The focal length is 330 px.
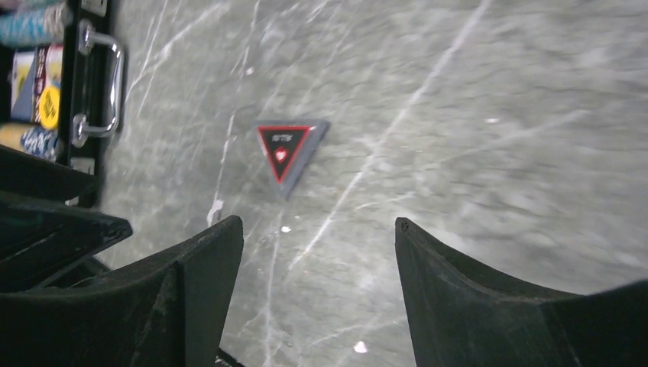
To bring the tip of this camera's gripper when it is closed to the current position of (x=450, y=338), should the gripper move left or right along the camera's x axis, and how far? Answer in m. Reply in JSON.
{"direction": "right", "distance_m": 0.034}

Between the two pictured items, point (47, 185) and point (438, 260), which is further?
point (47, 185)

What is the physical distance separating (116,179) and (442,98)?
0.372 metres

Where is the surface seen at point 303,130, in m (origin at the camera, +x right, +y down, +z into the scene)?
(-0.021, -0.041, 0.267)

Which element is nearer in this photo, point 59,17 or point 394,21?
point 394,21

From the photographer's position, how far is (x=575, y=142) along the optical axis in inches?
7.21

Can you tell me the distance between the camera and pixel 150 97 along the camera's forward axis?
360 mm

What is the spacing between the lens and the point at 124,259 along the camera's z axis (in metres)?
0.382

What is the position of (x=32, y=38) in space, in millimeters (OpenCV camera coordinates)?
(-367, -176, 405)

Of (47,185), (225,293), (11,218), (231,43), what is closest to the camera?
(225,293)

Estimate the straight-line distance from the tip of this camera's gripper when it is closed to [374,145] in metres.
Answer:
0.107

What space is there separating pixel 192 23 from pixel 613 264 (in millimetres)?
385

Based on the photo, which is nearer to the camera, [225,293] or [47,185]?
[225,293]

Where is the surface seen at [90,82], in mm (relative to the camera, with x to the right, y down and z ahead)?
(-279, -115, 381)

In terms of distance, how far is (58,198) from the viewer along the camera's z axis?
10.30 inches

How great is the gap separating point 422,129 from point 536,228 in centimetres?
9.1

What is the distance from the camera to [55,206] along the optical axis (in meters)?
0.186

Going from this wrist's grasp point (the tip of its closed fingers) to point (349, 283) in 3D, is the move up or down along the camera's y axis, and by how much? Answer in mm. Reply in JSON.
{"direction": "down", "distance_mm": 57}

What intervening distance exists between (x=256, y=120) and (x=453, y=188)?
173mm

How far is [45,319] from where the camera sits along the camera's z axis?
0.049 m

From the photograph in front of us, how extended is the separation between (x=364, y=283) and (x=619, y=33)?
211 mm

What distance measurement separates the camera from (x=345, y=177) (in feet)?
0.818

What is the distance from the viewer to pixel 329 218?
0.839 feet

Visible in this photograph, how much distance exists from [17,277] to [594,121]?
1.068 feet

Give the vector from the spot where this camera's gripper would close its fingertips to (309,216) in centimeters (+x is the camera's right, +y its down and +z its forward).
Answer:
(-1.1, 0.9, 11.5)

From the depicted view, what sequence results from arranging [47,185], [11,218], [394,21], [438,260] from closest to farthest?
[438,260]
[11,218]
[394,21]
[47,185]

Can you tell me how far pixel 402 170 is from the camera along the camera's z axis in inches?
9.03
